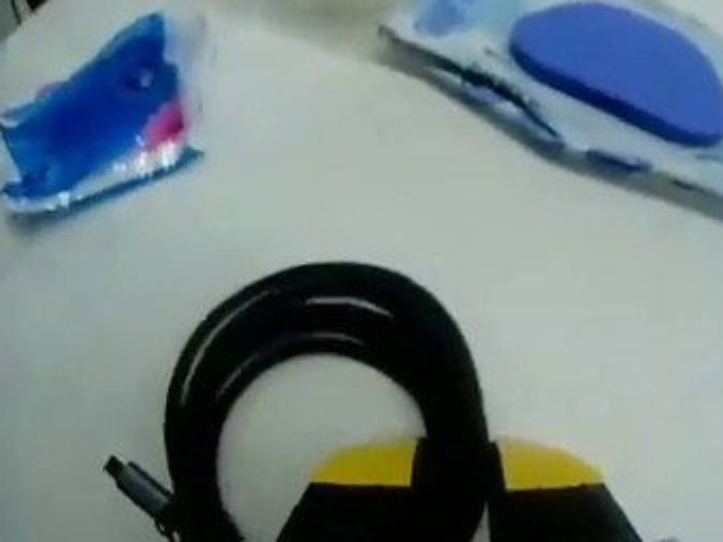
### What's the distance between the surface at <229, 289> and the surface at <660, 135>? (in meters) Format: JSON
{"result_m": 0.178}

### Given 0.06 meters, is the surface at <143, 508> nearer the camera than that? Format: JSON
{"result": false}

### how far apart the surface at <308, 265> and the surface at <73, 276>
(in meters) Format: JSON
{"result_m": 0.119}

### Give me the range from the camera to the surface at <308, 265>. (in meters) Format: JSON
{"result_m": 0.152}

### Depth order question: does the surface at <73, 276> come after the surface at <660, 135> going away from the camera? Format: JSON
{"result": true}

